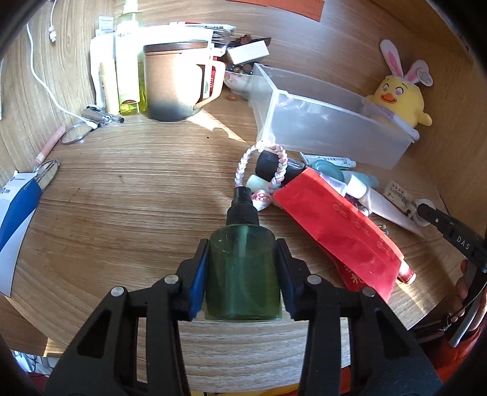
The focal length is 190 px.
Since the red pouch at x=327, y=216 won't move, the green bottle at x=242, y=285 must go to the right in the image to meet it.
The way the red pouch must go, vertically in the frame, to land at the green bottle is down.
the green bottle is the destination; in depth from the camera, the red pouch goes closer
